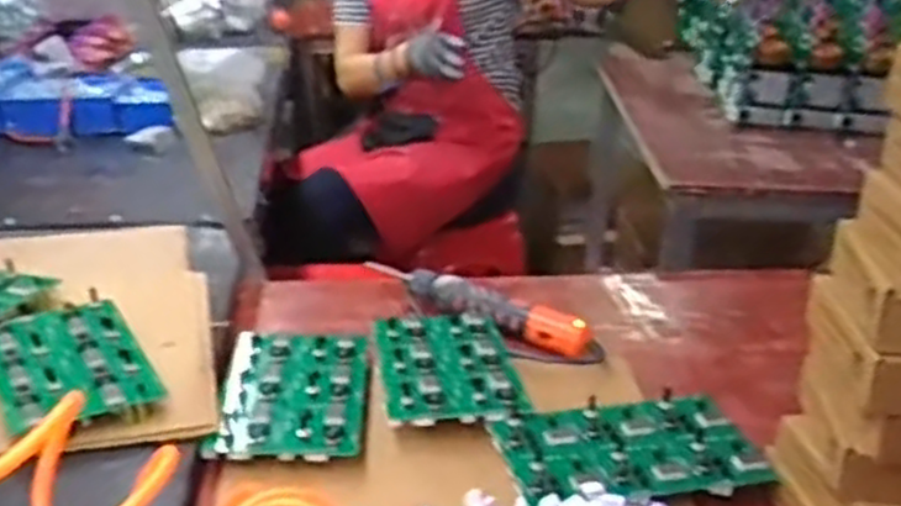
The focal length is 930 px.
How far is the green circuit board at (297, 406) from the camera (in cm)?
85.5
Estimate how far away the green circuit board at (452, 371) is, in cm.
91.6
